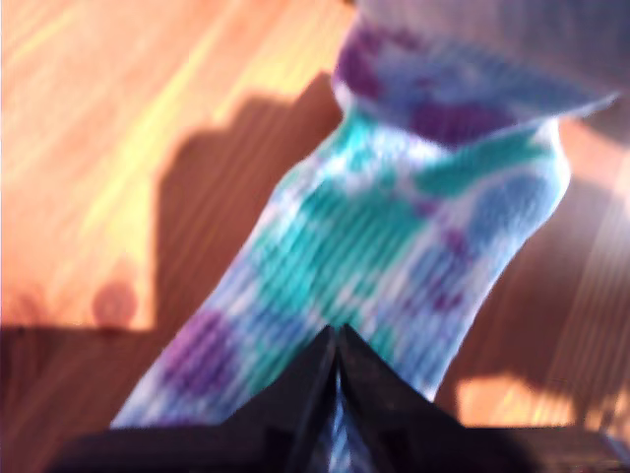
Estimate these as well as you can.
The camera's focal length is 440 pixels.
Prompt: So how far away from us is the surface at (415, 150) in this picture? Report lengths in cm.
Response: 15.4 centimetres.

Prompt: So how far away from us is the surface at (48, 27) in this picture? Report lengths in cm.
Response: 12.9 centimetres.

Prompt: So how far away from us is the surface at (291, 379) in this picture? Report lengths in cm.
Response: 9.7 centimetres.

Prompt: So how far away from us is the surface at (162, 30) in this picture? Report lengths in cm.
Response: 13.9 centimetres.

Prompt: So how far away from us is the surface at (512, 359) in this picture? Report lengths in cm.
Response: 15.6 centimetres.

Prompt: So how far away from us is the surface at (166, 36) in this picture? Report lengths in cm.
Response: 13.9 centimetres.

